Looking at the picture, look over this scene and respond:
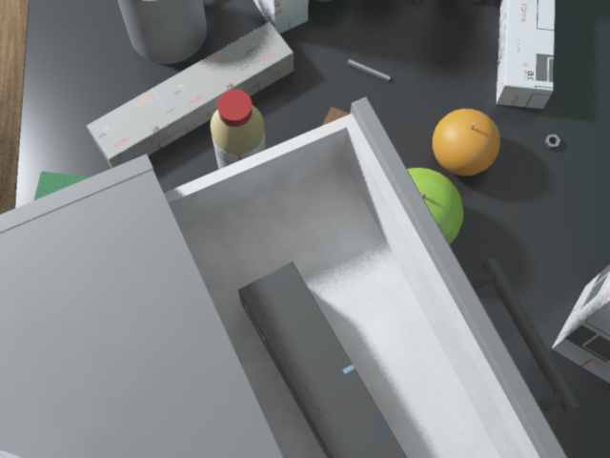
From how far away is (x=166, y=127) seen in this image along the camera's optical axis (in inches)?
34.32

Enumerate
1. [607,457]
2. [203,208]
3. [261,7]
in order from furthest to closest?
[261,7] > [607,457] > [203,208]

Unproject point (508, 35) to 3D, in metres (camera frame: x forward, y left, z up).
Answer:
(0.904, -0.205, 0.195)

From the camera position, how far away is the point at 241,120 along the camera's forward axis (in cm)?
77.7

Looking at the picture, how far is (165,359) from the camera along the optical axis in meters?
0.551

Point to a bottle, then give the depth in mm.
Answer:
[236, 129], 790 mm

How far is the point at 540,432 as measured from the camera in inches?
21.71

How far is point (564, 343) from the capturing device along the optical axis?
80.4 cm

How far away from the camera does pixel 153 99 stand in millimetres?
880

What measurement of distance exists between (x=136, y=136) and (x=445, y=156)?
29.8 centimetres

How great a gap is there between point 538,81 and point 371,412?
44.1cm

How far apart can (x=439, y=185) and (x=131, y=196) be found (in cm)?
32.6

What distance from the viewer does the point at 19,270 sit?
22.44 inches

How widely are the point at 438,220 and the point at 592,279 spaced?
175 mm

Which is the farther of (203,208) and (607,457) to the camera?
(607,457)

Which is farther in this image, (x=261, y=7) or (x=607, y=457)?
(x=261, y=7)

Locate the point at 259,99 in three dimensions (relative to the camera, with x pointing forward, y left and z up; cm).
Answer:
(92.2, 4.7, 13.3)

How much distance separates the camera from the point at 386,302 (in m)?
0.653
